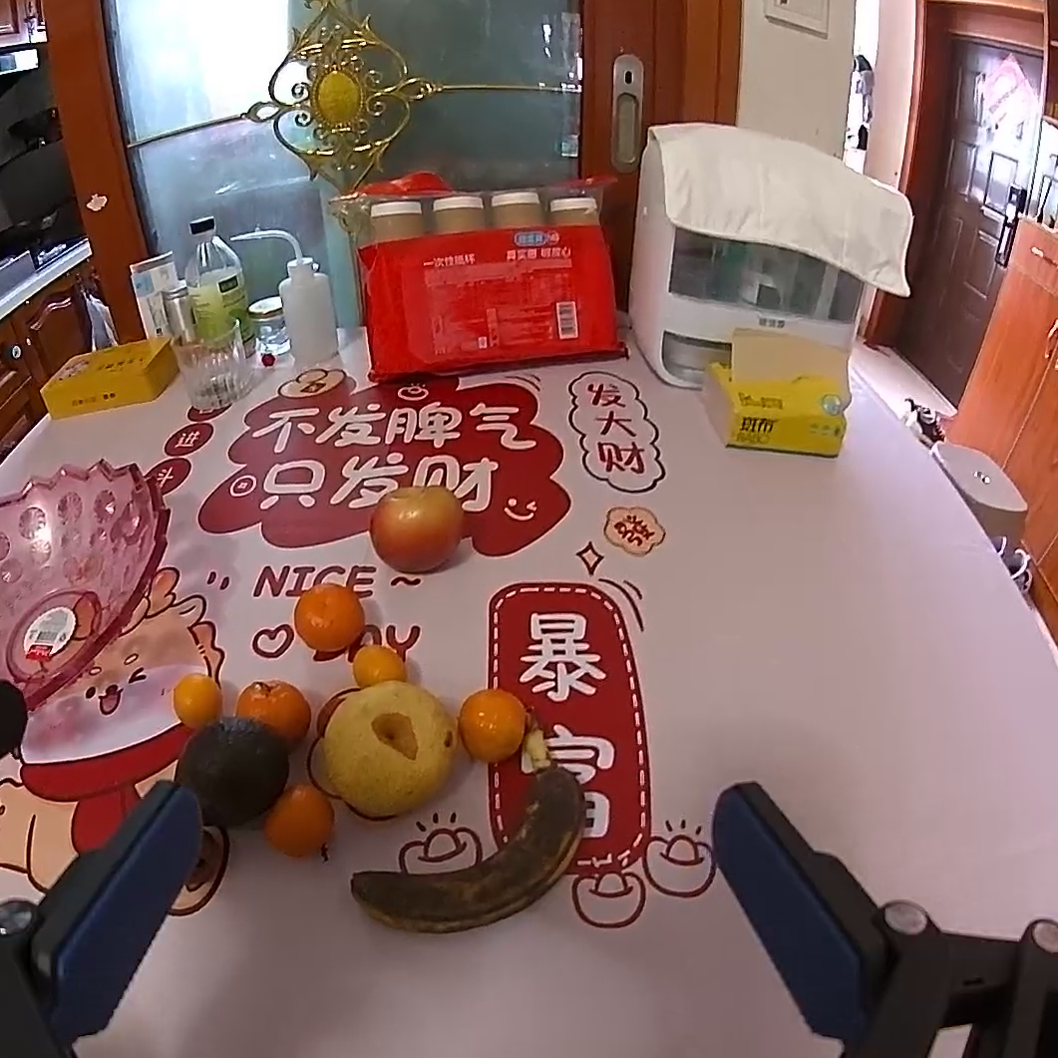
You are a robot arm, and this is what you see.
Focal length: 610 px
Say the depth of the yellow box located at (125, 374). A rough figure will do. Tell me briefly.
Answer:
The depth is 25 inches.
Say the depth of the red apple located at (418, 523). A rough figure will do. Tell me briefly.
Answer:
The depth is 16 inches.
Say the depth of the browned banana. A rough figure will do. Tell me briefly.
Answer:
The depth is 11 inches.
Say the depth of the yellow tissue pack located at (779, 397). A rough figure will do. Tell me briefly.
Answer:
The depth is 20 inches.
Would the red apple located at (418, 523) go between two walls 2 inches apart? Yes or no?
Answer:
No.
